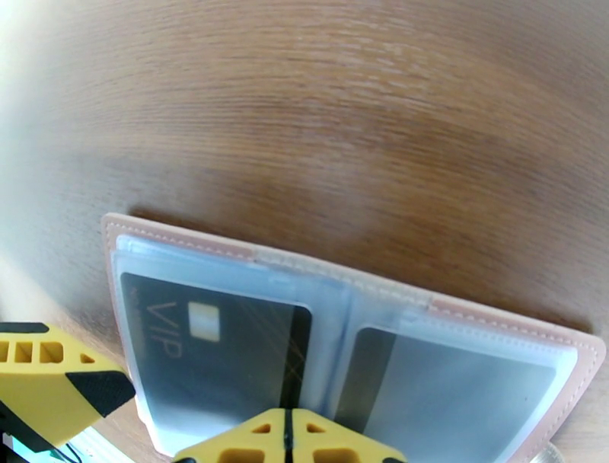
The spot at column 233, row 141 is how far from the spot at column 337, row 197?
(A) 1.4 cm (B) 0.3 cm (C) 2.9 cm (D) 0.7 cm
(C)
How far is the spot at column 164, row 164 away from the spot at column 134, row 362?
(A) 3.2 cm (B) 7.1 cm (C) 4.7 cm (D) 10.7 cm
(B)
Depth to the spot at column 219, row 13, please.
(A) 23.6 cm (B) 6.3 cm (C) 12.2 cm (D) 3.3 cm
(B)
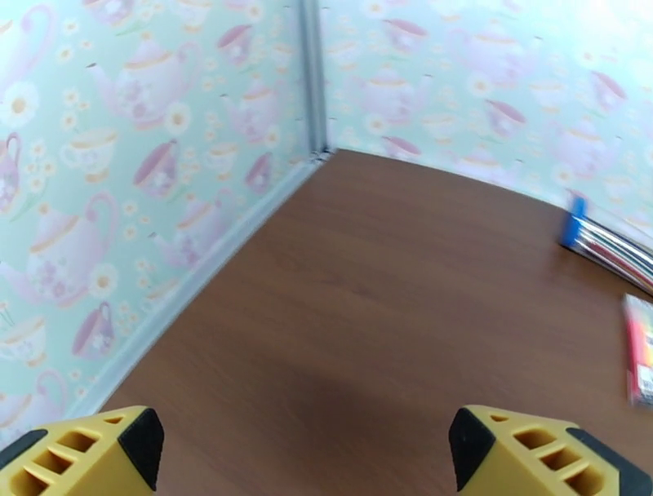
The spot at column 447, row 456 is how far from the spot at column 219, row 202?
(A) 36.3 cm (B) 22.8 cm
(A)
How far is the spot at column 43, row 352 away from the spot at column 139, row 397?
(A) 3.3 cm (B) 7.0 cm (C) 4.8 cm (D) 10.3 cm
(D)
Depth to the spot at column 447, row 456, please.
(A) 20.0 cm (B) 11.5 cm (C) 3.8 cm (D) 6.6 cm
(A)
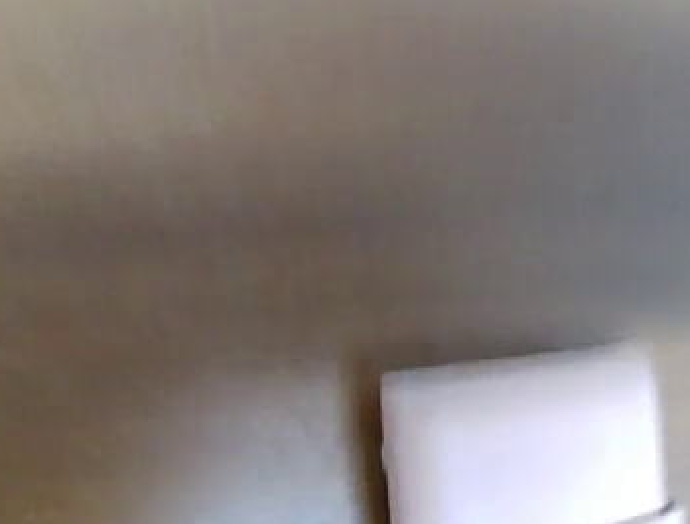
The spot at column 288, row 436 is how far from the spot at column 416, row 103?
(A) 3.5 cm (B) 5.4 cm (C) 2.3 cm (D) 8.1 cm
(D)
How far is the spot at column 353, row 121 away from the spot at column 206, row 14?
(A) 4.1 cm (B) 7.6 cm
(A)
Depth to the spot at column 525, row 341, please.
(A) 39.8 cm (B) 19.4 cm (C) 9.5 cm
(B)
